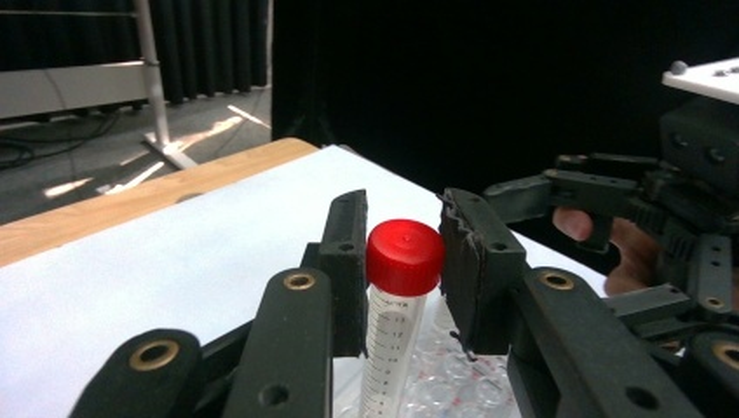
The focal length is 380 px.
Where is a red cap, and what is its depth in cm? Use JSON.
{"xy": [403, 242], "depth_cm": 9.2}
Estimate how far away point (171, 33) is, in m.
1.949
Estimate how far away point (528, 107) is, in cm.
94.3
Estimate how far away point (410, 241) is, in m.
0.093
